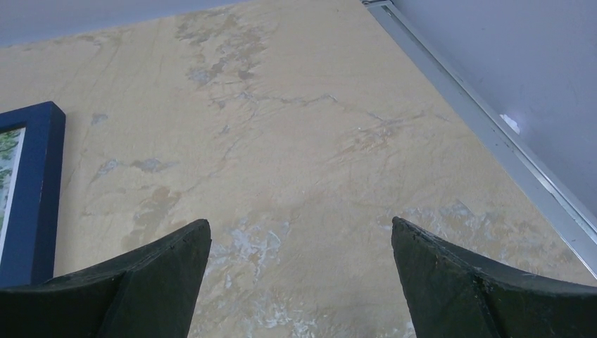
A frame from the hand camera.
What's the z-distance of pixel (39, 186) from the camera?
around 23.7 centimeters
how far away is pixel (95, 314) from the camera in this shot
around 6.6 centimeters
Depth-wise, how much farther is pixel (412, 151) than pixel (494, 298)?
around 19.9 centimeters
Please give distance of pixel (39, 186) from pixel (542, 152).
around 44.8 centimeters
